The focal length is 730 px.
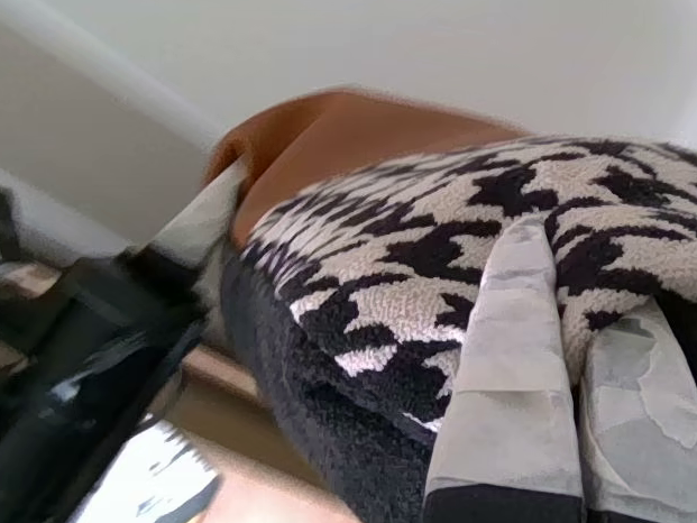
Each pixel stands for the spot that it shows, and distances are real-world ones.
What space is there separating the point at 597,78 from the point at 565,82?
0.038m

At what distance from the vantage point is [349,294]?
0.163 metres

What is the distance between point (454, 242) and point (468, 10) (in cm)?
54.3

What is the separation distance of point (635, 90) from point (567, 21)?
0.107m

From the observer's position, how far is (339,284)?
168 mm

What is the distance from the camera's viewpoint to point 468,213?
6.62 inches

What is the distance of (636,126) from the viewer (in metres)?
0.720

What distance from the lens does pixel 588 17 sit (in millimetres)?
679

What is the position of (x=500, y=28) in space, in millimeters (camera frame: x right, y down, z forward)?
(141, -216, 662)

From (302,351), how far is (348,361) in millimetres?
19

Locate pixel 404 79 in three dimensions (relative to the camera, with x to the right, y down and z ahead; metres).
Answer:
(0.052, -0.162, 0.649)

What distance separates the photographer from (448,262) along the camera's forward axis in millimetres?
158

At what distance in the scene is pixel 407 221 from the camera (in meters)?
0.176

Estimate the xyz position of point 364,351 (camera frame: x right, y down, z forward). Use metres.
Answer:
(0.004, 0.019, 0.150)

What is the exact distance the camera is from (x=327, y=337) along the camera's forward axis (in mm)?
159

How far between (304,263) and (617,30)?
0.621 metres

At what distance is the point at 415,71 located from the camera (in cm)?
65.5

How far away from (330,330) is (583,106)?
2.034 feet
